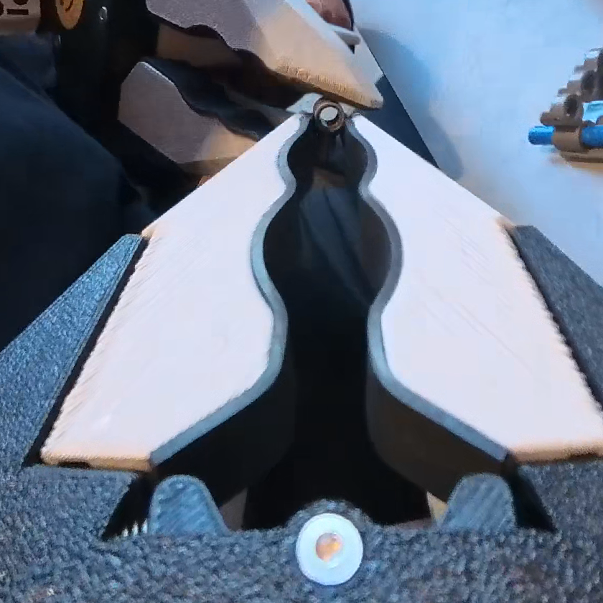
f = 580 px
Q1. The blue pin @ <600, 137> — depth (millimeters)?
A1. That's 120 millimeters.

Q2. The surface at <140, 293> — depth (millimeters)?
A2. That's 87 millimeters.

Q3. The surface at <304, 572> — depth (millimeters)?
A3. That's 57 millimeters.

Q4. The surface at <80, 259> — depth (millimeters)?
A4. That's 245 millimeters.

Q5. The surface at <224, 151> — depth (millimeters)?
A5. That's 159 millimeters.

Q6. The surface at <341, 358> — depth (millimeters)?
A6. That's 185 millimeters.

